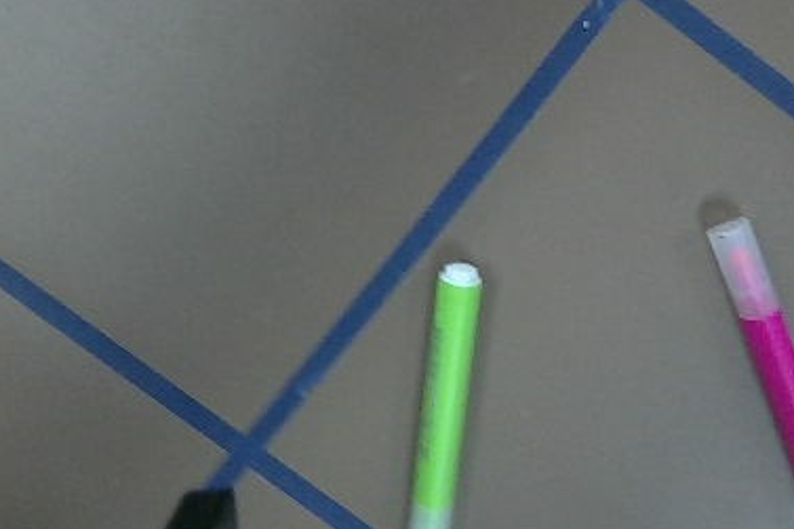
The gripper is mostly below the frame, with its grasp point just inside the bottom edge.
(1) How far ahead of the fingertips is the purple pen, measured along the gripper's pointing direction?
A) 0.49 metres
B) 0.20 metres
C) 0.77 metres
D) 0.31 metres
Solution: B)
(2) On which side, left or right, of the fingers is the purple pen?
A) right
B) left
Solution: A)
